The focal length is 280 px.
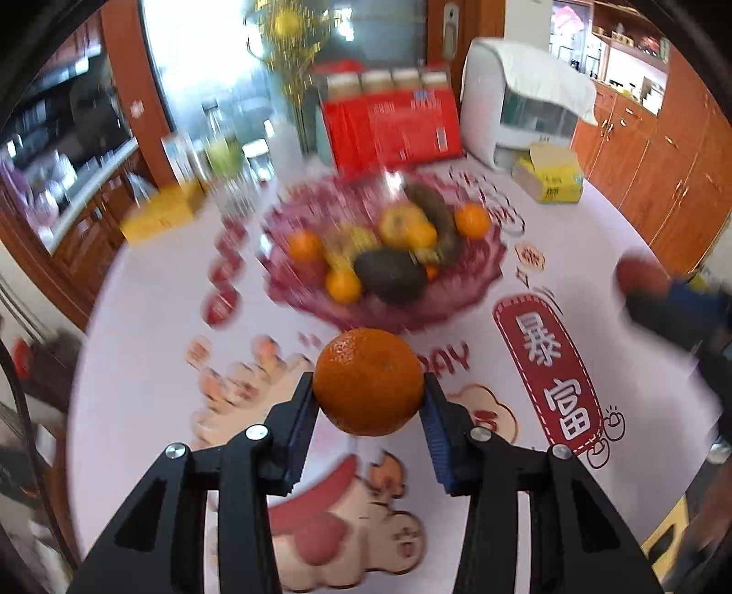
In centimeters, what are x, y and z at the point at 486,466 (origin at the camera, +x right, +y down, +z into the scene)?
(3.4, 4.4, 6.4)

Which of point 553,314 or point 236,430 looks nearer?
point 236,430

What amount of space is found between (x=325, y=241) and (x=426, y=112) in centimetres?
35.0

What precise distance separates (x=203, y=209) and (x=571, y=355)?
664 millimetres

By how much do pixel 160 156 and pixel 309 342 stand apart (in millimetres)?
583

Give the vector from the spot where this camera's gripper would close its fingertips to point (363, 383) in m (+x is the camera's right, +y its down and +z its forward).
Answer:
(0.000, -0.008, -0.030)

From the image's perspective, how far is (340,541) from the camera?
7.26 inches

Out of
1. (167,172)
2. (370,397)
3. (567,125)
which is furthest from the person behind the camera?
(167,172)

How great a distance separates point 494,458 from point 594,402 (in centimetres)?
29.2

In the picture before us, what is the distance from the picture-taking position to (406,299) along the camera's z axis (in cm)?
27.4

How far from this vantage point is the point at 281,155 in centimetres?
46.5

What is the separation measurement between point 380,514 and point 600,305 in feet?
1.31

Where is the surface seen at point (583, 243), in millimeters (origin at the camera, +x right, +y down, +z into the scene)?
(392, -119, 379)

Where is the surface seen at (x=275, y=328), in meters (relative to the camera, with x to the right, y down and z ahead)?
(-0.102, 0.022, 0.312)

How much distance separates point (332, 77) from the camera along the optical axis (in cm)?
34.7

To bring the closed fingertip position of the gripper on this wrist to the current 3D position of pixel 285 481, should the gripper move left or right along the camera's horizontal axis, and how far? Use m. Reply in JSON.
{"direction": "left", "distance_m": 0.021}

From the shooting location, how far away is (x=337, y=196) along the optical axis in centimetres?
37.8

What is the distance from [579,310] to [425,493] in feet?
1.00

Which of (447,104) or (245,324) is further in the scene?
(447,104)

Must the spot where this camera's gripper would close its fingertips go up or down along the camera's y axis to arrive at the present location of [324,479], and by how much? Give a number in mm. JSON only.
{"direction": "down", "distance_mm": 119}

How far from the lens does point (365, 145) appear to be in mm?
421

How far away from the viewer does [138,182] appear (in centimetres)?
47.9

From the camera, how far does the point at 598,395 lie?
0.24 metres

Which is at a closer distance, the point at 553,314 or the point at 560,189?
the point at 553,314

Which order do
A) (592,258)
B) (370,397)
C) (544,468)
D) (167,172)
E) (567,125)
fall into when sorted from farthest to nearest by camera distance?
(167,172), (567,125), (592,258), (370,397), (544,468)

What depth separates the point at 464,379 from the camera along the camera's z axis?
0.878ft

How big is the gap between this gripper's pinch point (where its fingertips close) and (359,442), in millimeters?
139
